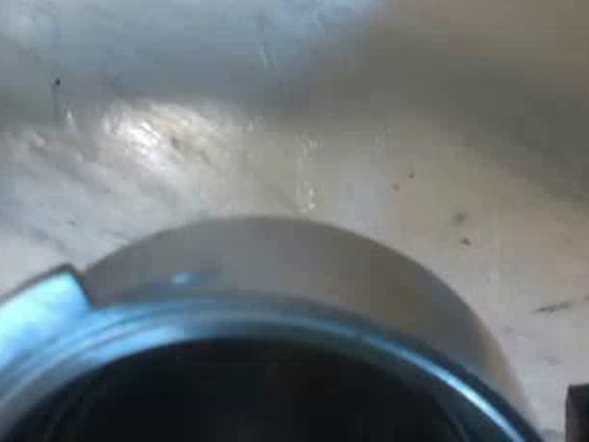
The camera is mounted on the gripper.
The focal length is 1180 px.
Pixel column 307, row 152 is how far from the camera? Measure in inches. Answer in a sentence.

Measured from the camera, pixel column 307, row 152 is 9.4 inches away.

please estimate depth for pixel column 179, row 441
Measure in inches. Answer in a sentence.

The photo places pixel column 179, row 441 at a depth of 4.9 inches.

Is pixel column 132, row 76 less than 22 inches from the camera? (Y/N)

Y

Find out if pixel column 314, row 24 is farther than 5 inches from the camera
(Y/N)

Y

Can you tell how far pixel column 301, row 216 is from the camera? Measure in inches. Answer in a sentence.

From the look of it, pixel column 301, row 216 is 9.6 inches from the camera.

